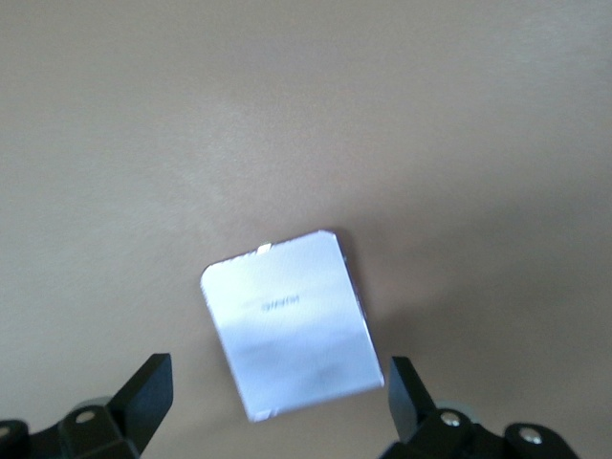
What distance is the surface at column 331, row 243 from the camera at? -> 19.0 centimetres
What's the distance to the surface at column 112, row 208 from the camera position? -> 21.0 centimetres
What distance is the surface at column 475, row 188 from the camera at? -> 19.7 centimetres
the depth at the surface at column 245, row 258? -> 19.4 centimetres
